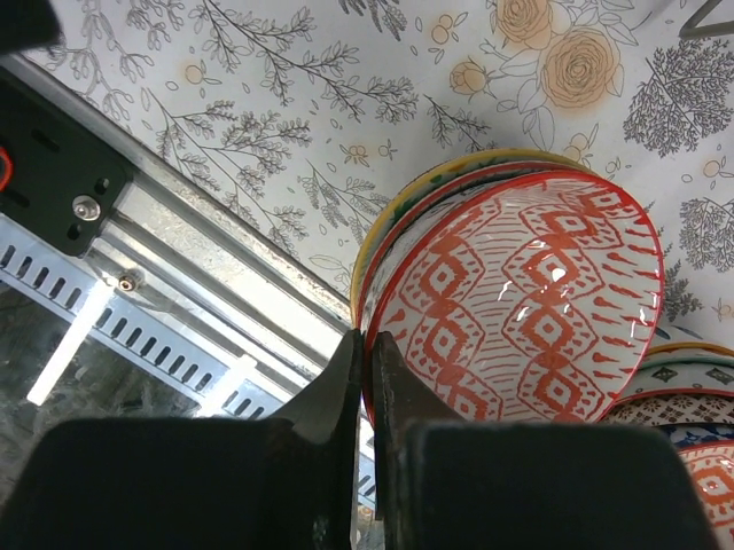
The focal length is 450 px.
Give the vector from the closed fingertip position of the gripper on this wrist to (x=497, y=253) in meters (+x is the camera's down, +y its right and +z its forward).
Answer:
(-0.029, 0.048, 0.018)

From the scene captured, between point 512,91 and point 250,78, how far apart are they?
140 millimetres

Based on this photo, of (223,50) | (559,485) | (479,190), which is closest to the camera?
(559,485)

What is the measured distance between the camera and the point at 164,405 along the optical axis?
1.048 feet

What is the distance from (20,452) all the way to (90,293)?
157mm

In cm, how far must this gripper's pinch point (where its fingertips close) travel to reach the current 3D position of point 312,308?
14.5

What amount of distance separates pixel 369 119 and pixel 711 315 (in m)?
0.25

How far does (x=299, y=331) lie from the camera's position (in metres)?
0.30

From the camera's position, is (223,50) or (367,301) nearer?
(367,301)

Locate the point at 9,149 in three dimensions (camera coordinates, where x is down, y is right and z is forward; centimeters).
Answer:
(-7.2, -20.0, 24.5)

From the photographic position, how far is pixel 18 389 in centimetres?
31.6

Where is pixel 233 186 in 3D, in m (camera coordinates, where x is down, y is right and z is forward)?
(-0.055, -0.080, 0.260)

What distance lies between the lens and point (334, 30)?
0.23 m

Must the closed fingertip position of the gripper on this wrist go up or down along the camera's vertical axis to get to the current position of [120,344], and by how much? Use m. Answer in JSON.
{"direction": "down", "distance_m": 0.025}

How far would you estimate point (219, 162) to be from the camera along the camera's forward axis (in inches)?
10.02

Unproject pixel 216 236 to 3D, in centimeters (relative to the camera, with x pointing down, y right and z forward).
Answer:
(-2.7, -9.4, 27.2)

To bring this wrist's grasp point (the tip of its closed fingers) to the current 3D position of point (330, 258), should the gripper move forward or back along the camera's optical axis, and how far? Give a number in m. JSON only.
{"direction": "forward", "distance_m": 0.127}

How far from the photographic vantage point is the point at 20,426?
32.8 centimetres

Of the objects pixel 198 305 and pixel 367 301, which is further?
pixel 198 305

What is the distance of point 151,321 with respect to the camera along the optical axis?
0.965 ft

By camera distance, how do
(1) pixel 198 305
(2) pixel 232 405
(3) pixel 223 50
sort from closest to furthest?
(3) pixel 223 50 < (1) pixel 198 305 < (2) pixel 232 405

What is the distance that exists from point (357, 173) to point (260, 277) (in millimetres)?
89

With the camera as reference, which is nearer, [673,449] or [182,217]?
[673,449]

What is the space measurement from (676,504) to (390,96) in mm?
239

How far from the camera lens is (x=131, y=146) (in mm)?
252

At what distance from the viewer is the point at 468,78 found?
0.24 metres

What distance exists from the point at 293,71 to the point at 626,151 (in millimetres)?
189
